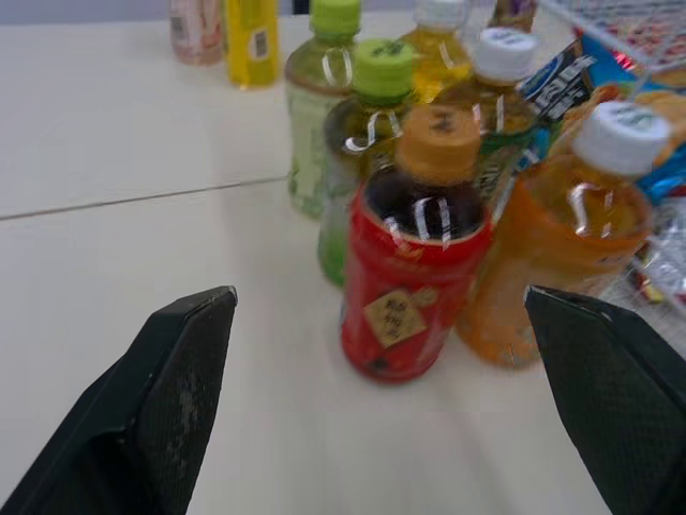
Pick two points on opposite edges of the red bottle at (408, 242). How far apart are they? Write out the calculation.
Real span ≈ 5.7 cm
Endpoints: (351, 238), (485, 249)
Span in pixels = √((485 - 351)² + (249 - 238)²) = 134 px
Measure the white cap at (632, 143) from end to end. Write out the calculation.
Real span ≈ 2.9 cm
Endpoints: (588, 119), (656, 157)
Span in pixels = √((656 - 588)² + (157 - 119)²) = 78 px
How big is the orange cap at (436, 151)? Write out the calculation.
Real span ≈ 3.2 cm
Endpoints: (430, 184), (446, 106)
Span in pixels = √((446 - 430)² + (184 - 106)²) = 80 px
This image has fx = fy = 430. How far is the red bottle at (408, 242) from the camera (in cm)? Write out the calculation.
Distance from the camera = focal length · real span / span in pixels = 430 · 5.7 / 134 = 18.3 cm
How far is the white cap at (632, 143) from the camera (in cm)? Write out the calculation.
Distance from the camera = focal length · real span / span in pixels = 430 · 2.9 / 78 = 16.0 cm
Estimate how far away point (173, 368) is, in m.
0.067
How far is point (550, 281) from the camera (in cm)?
19.5
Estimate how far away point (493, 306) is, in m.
0.229
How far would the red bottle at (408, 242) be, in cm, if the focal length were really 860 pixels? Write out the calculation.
Distance from the camera = focal length · real span / span in pixels = 860 · 5.7 / 134 = 36.6 cm
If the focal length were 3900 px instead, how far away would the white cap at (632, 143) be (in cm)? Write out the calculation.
Distance from the camera = focal length · real span / span in pixels = 3900 · 2.9 / 78 = 145.0 cm
